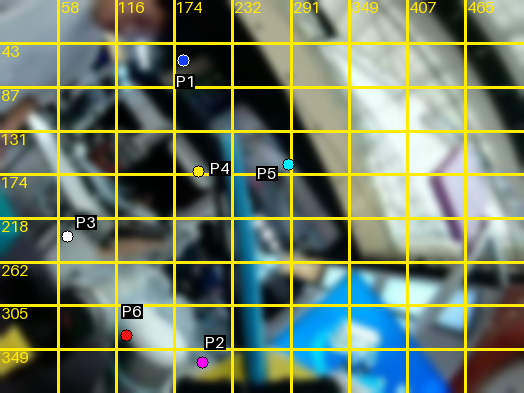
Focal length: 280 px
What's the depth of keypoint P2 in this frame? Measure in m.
1.68
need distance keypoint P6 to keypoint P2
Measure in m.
1.68
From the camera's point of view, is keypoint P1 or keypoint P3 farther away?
keypoint P1
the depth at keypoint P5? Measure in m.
7.03
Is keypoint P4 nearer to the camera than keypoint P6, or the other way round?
keypoint P6
